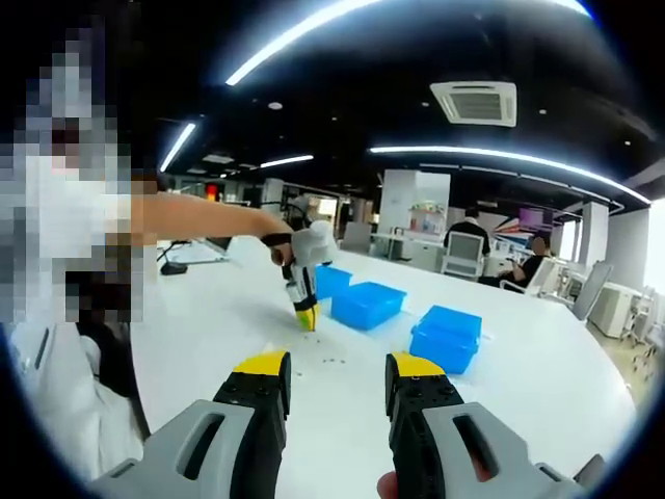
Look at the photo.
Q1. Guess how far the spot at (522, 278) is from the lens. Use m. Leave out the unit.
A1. 1.50

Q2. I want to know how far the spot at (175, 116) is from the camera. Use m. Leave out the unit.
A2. 2.64

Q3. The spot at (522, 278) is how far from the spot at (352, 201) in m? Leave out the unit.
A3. 3.95

